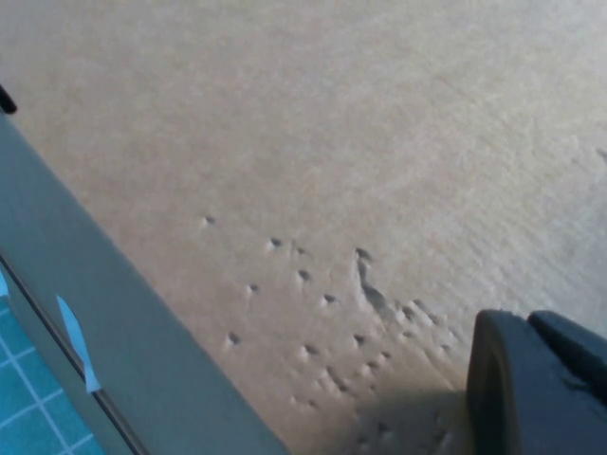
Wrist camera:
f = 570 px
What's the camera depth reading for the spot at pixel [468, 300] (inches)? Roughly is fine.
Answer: 5 inches
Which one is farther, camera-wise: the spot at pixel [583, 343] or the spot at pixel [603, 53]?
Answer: the spot at pixel [603, 53]
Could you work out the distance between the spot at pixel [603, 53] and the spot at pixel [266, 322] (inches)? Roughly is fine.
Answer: 6 inches
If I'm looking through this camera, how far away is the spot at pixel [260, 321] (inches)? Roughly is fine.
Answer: 5 inches
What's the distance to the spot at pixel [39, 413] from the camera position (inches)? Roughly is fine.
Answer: 14 inches
